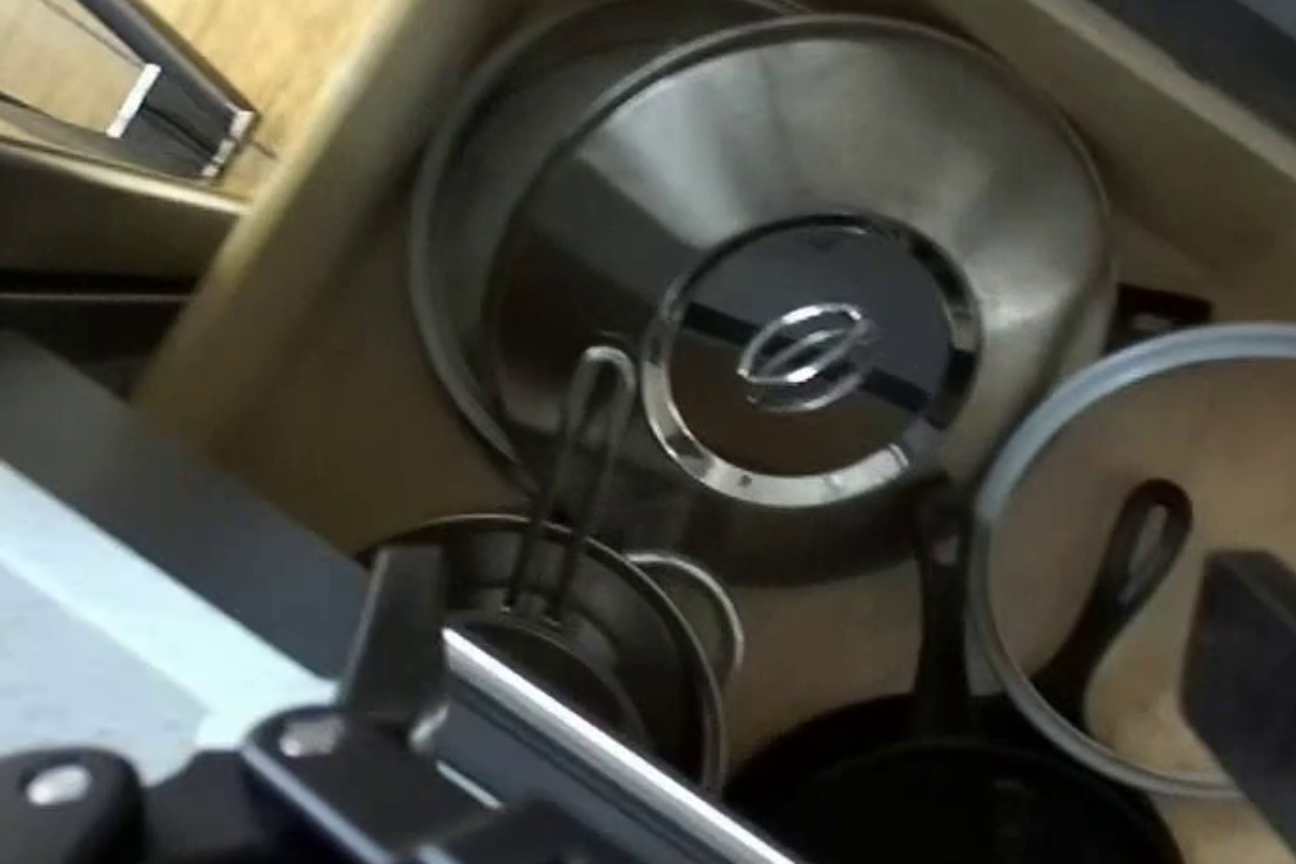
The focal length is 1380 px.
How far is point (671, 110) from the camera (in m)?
0.617
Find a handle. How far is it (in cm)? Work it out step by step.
Position in the image: (1155, 514)
Edges: (1058, 710), (1174, 484)
Size in pixels = sqrt((1174 - 1058)**2 + (710 - 484)**2) = 254 px
True size ~ 13.2 cm
Distance = focal length * true size / size in pixels = 1380 * 13.2 / 254 = 71.7 cm
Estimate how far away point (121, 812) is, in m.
0.105
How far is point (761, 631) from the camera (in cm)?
73.3
